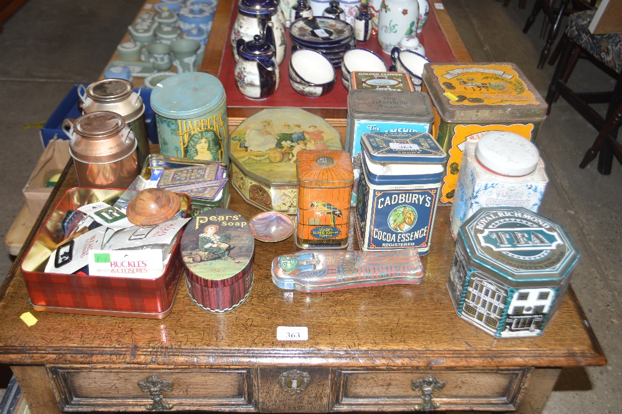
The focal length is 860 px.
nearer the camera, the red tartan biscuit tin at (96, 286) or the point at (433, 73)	red tartan biscuit tin at (96, 286)
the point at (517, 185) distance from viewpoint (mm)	1071
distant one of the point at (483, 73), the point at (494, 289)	point at (483, 73)
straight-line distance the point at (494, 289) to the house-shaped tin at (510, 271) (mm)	36
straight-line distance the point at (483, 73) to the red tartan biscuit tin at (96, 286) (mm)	605
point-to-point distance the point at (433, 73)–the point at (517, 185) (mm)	229
